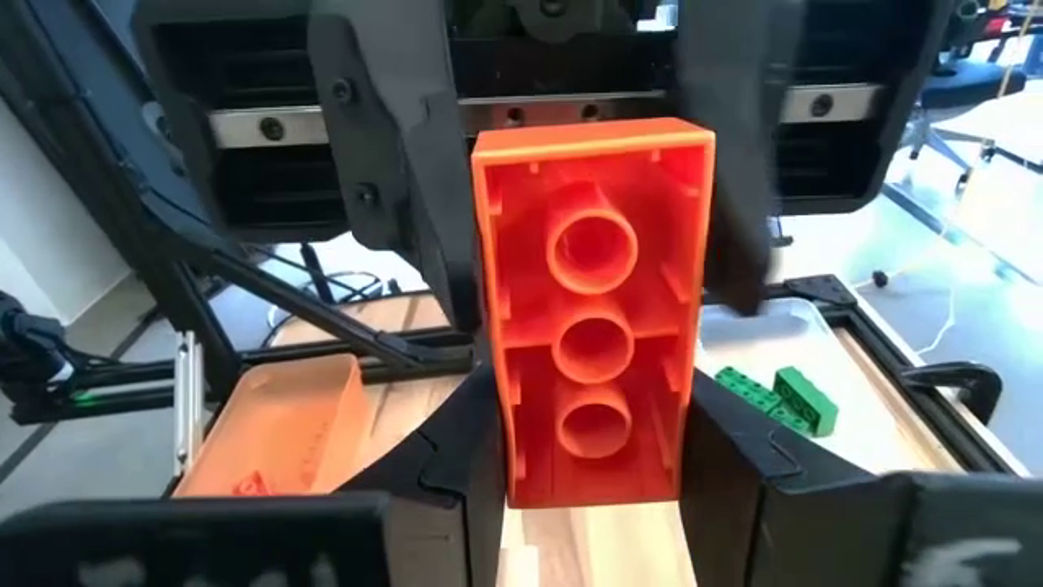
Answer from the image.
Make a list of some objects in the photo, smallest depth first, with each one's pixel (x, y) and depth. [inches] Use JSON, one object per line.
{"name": "green toy brick", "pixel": [781, 413], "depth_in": 19.3}
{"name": "green toy brick", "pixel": [796, 390], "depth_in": 19.6}
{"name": "green toy brick", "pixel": [760, 397], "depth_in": 20.0}
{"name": "orange plastic bin", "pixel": [299, 426], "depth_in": 22.6}

